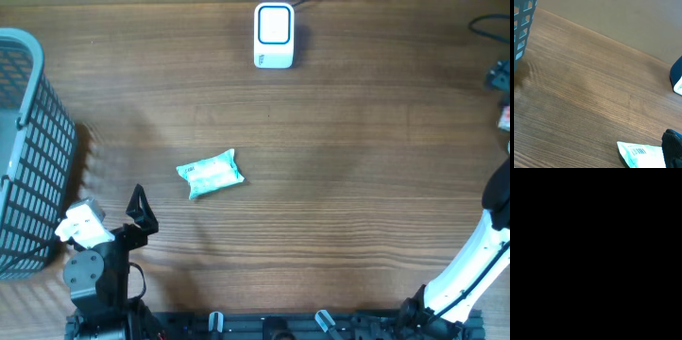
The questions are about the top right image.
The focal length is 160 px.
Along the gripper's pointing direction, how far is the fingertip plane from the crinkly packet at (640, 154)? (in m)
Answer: about 0.092 m
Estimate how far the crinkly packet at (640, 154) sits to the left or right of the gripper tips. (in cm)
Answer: 8.7 cm right
